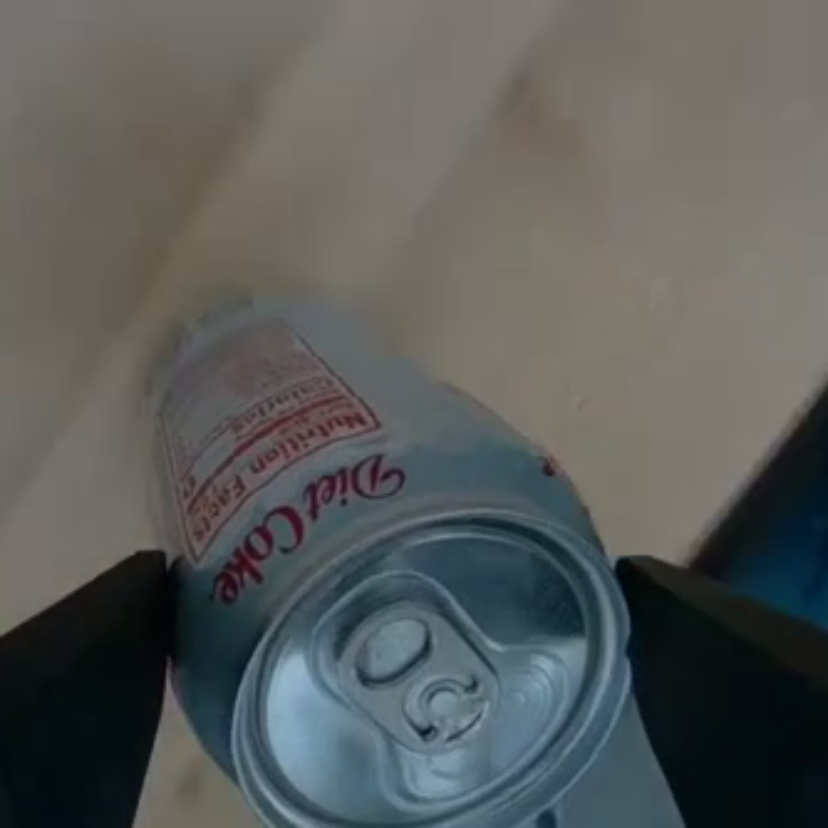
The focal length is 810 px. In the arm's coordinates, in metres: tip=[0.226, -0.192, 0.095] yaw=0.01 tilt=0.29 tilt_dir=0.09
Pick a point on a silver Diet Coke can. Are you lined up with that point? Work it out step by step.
Silver Diet Coke can: at (358, 596)
Going straight down, the gripper lands at: (411, 593)
Gap right in the picture ≈ -0.010 m
Gap up in the picture ≈ 0.005 m
Picture right, in the arm's axes = (cos(yaw), sin(yaw)) = (cos(0.01), sin(0.01)) = (1.000, 0.010)
Picture up, in the arm's axes = (-sin(yaw), cos(yaw)) = (-0.010, 1.000)
Move = gap right · picture right + gap up · picture up = -0.010 · (1.000, 0.010) + 0.005 · (-0.010, 1.000) = (-0.010, 0.005) m
Goal = tip + move = (0.226, -0.192) + (-0.010, 0.005) = (0.216, -0.187) m
Distance to move = √((-0.010)² + 0.005²) = 0.011 m
Lined up (within 0.02 m)? 0.011 < 0.02, so yes
